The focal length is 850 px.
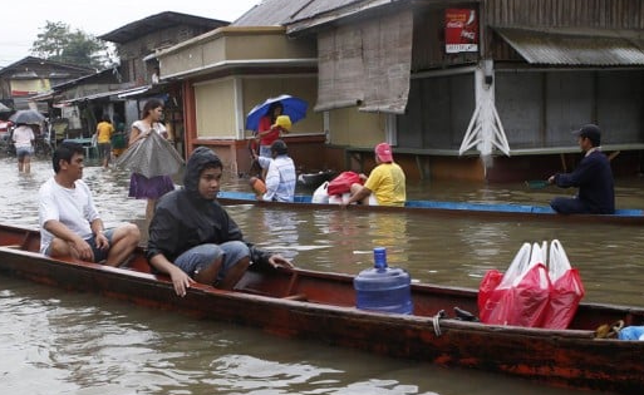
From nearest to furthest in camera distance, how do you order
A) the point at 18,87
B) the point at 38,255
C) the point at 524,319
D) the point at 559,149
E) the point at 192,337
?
the point at 524,319
the point at 192,337
the point at 38,255
the point at 559,149
the point at 18,87

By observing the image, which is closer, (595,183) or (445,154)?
(595,183)

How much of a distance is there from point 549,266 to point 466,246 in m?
4.52

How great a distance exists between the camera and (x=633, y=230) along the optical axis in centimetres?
1027

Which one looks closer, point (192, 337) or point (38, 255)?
point (192, 337)

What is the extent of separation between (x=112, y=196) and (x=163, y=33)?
1794cm

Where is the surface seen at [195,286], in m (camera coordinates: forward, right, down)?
(6.38, -0.96, 0.68)

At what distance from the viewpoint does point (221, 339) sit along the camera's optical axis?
6.27 metres

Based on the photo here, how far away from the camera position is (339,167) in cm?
2044

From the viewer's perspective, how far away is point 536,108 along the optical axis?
675 inches

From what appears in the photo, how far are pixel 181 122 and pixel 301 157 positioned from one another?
788 cm

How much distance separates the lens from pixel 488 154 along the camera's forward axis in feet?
52.8

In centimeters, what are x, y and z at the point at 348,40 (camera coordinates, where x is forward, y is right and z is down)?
(1773, 53, -324)

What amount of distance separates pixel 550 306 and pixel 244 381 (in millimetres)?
1958

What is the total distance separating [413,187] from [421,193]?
47.0 inches

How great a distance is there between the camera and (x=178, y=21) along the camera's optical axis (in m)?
33.3

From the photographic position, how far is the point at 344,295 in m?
6.70

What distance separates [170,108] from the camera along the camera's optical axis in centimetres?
2814

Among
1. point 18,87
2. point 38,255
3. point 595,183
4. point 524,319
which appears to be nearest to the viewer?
point 524,319

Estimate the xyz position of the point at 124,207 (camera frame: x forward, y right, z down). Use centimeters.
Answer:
(1572, -369, 19)

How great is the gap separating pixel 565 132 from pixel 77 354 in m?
13.5

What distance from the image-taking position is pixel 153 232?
21.2 ft
